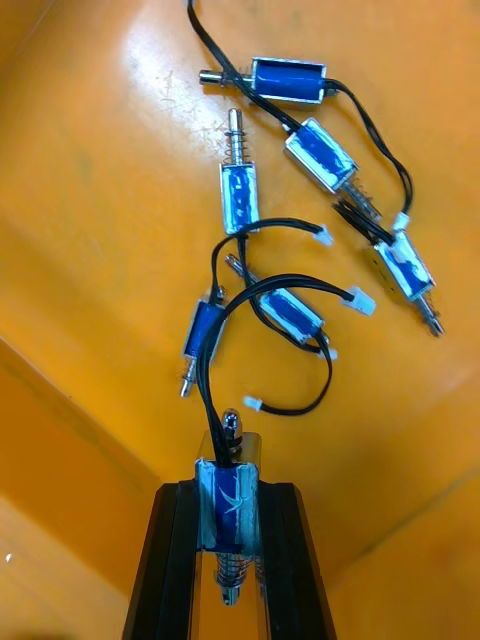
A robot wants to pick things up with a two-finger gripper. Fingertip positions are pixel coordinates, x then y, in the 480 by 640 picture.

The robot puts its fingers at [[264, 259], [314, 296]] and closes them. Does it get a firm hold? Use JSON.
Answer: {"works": false, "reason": "slips"}

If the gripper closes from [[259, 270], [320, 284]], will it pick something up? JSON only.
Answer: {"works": false, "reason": "too_narrow"}

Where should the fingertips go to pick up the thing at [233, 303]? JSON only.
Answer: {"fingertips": [[288, 308], [290, 246]]}

